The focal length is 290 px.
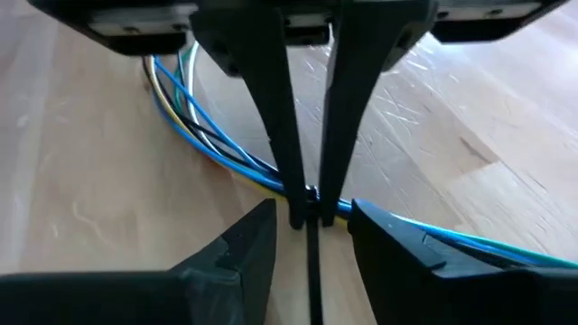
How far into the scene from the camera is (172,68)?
0.615 feet

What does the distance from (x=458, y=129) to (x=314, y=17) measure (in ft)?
0.358

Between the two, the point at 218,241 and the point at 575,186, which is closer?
the point at 218,241

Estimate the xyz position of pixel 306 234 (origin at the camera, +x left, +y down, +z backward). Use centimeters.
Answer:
(-0.7, 3.0, -12.2)

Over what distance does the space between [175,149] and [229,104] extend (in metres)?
0.042

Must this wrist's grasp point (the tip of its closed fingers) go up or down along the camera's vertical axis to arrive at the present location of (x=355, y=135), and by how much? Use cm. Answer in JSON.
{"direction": "up", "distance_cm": 2.8}

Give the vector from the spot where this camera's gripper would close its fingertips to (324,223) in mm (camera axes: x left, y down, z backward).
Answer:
(-3, 5, -4)

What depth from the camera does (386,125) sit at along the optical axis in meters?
0.162

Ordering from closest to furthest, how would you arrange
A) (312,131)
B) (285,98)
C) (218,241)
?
(218,241), (285,98), (312,131)

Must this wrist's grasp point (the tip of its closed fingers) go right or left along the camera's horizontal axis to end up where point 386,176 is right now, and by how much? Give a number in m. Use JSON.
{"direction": "right", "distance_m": 0.036}

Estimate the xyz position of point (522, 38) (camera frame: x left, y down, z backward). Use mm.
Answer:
(-178, -96, -220)

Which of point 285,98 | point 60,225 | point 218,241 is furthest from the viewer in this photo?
point 60,225

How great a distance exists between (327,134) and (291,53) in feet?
0.401

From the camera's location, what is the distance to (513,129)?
162mm

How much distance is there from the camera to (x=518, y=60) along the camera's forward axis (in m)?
0.203

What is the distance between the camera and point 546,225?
0.417ft

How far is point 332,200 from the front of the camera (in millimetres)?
107

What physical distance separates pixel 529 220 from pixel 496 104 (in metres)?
0.079

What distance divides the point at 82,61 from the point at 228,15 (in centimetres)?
16.3

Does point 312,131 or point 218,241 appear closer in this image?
point 218,241

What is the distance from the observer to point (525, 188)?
0.454ft

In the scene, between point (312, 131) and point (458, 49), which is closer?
point (312, 131)

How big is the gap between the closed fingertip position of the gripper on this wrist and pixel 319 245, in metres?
0.019

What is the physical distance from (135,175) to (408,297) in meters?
0.127

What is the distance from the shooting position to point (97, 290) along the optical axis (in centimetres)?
3.3

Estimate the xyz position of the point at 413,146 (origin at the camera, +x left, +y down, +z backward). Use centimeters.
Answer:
(-6.5, -0.9, -15.3)

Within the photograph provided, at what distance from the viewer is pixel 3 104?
16.7 cm
